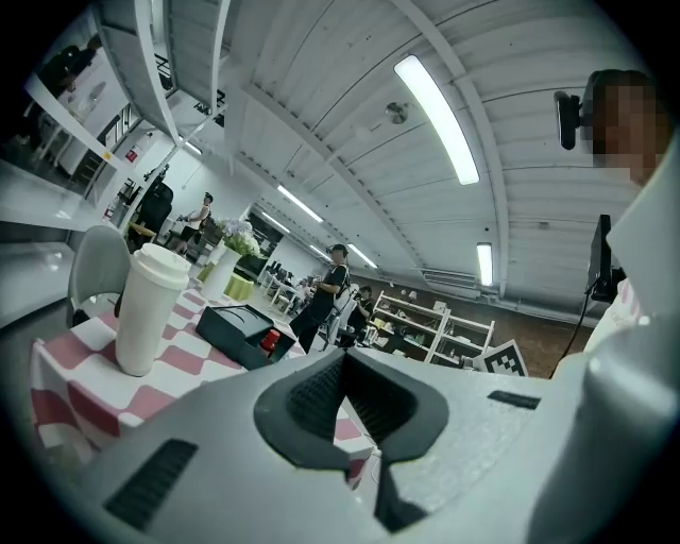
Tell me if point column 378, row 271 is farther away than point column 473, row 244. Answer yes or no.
Yes.
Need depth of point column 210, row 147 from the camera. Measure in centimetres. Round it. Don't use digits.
Two hundred ninety-seven centimetres.
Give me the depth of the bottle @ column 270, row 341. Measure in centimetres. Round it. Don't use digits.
Thirty-nine centimetres.
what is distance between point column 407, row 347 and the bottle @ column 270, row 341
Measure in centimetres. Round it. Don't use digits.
Four hundred nine centimetres.
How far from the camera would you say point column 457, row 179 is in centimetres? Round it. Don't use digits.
One hundred fifty-nine centimetres.
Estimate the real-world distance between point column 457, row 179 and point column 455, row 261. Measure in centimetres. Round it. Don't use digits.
Two hundred twelve centimetres.
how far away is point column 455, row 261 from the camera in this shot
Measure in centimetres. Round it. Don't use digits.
Three hundred thirteen centimetres.
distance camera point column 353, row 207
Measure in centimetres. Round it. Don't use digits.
Three hundred thirty-one centimetres.
